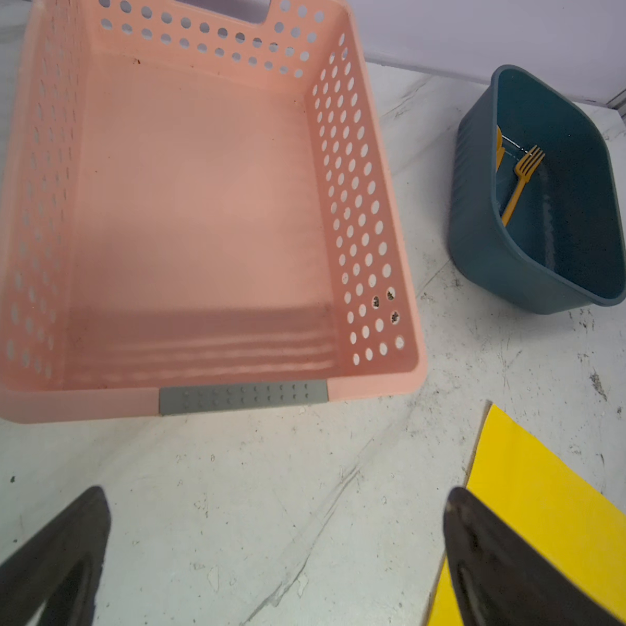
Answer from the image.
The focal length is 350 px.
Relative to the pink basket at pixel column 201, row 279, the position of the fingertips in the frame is lower.
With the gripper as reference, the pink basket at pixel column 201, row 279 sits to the left.
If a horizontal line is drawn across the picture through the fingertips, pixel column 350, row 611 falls below it.
